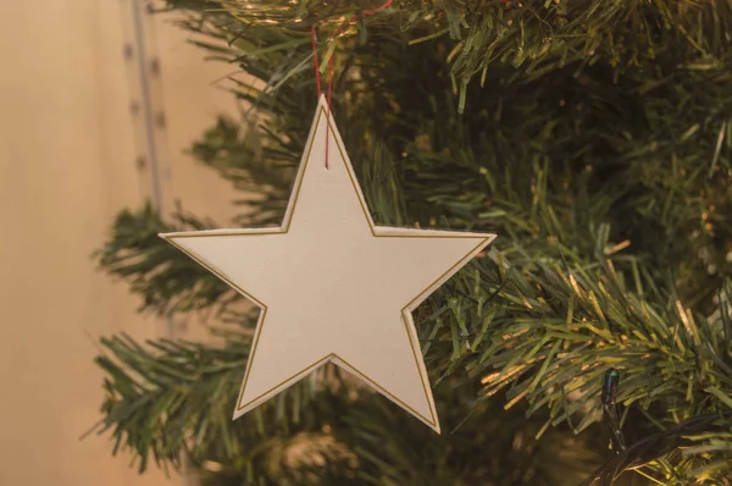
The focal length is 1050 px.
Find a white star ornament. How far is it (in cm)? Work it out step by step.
Location: (334, 283)
Endpoints: (286, 213), (437, 430)
Span in the image = sqrt((437 - 286)^2 + (430 - 213)^2) = 264 px
Actual span: about 9.2 cm
Distance from the camera = focal length * actual span / span in the image = 1050 * 9.2 / 264 = 36.6 cm
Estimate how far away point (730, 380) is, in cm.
33.9
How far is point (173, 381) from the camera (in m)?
0.441
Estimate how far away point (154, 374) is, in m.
0.446
